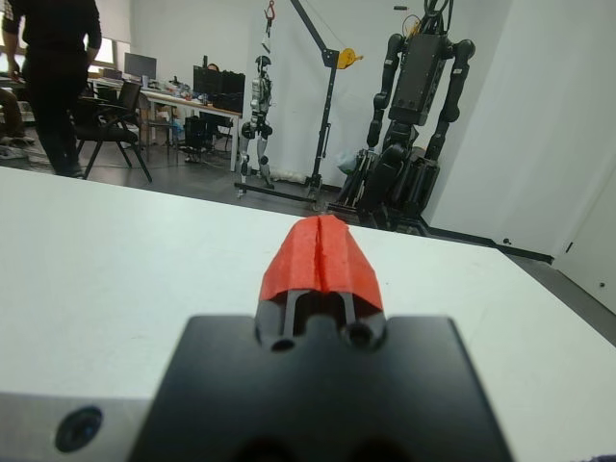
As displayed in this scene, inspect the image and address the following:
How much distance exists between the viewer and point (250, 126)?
259.4 cm

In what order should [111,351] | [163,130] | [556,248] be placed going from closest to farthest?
1. [111,351]
2. [556,248]
3. [163,130]

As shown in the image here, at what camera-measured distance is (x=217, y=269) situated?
37.2cm

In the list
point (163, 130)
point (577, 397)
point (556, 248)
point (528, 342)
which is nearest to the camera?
point (577, 397)

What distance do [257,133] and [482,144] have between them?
6.401ft

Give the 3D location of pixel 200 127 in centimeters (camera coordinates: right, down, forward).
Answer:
(-138.6, -144.4, 341.0)

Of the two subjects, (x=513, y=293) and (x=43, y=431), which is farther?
(x=513, y=293)

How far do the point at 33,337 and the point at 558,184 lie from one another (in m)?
3.10

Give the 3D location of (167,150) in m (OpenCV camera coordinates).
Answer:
(-1.798, -1.184, 3.451)

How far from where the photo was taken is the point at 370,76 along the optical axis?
266.1 cm

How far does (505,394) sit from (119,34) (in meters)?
4.78

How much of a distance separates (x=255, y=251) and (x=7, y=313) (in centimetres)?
26.6

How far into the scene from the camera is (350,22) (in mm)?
2506

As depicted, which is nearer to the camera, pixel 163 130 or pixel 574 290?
pixel 574 290

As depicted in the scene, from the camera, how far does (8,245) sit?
1.088ft

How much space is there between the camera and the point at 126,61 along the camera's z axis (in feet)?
10.83

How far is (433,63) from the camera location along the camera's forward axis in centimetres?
123.1

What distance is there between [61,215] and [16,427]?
356mm

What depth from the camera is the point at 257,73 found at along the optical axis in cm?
260.9

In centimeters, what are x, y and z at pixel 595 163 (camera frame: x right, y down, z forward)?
(220.4, -68.1, 222.7)

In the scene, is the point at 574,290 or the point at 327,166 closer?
the point at 574,290

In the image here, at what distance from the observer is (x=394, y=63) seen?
138.6cm

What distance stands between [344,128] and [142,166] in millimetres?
1912
